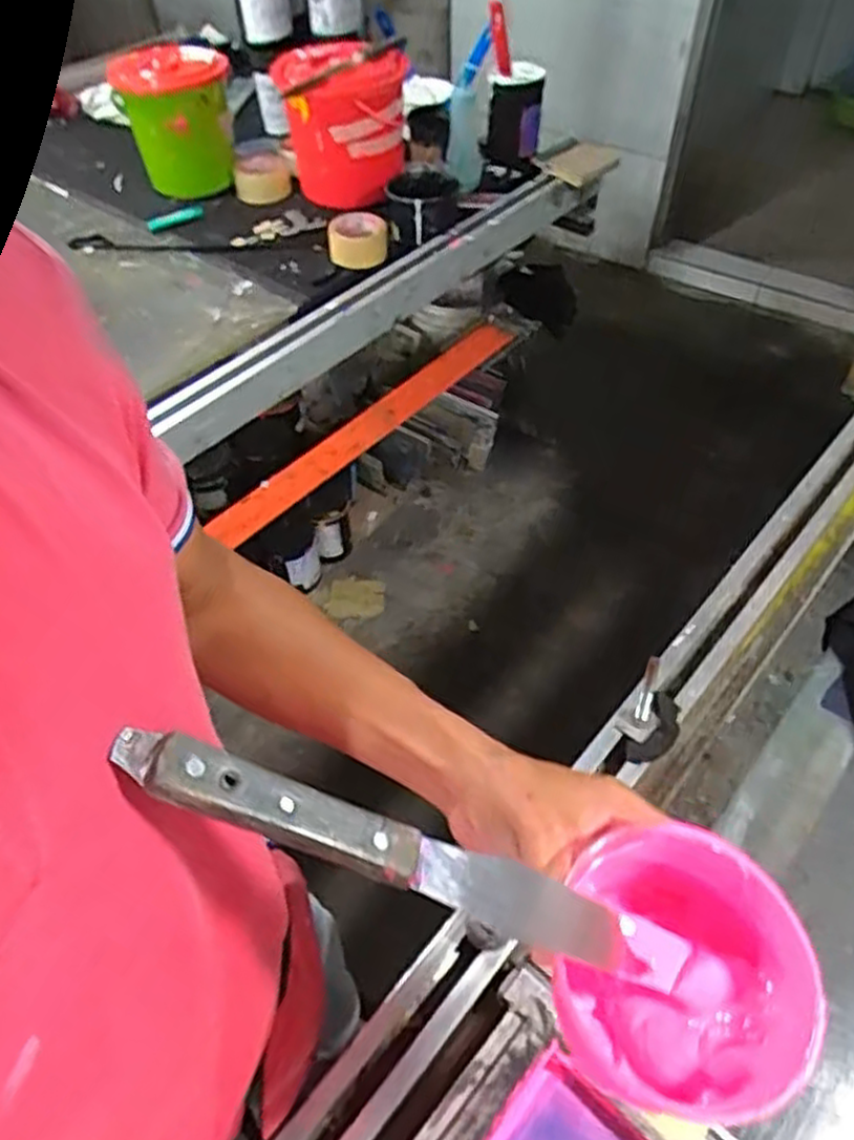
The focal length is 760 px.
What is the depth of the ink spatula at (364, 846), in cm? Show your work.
Edge pixels: (116, 740), (679, 969)
Real span ~ 25.5 cm
Span in pixels = sqrt((679 - 116)**2 + (969 - 740)**2) = 608 px
Distance = focal length * real span / span in pixels = 760 * 25.5 / 608 = 31.9 cm
